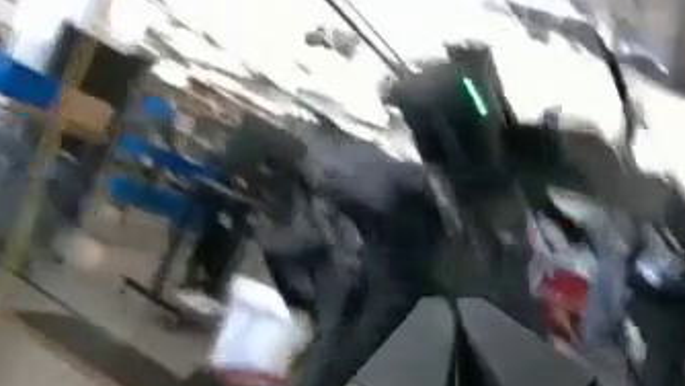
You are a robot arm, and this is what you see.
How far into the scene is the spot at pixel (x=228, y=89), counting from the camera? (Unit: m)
4.55
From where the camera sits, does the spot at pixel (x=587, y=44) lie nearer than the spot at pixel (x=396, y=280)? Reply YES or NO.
NO
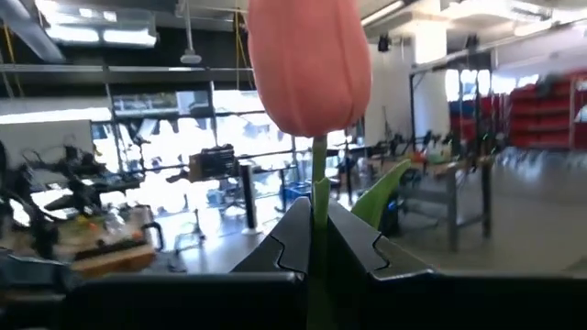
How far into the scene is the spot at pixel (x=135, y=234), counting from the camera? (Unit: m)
1.46
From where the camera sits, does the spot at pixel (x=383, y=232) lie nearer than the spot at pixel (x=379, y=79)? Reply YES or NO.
YES
